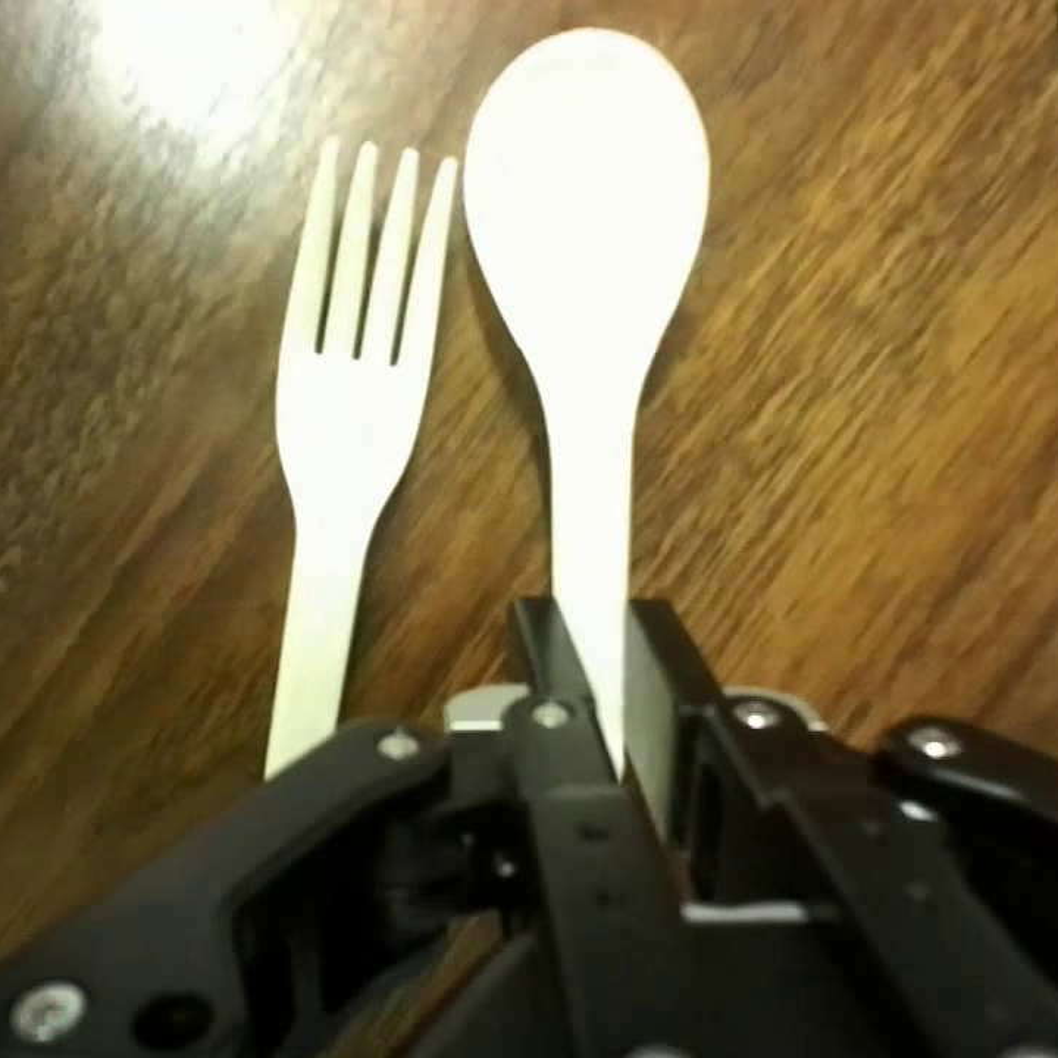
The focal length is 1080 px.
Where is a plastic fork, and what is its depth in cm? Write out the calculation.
Pixel: (353, 426)
Endpoints: (278, 452), (404, 472)
Apparent size = sqrt((404 - 278)**2 + (472 - 452)**2) = 128 px
Real size ~ 2.1 cm
Distance = focal length * real size / apparent size = 1080 * 2.1 / 128 = 17.7 cm
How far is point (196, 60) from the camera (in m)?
0.175
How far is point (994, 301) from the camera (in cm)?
19.1
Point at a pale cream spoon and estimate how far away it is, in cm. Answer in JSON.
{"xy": [588, 190], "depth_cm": 17.0}
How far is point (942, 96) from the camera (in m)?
0.188
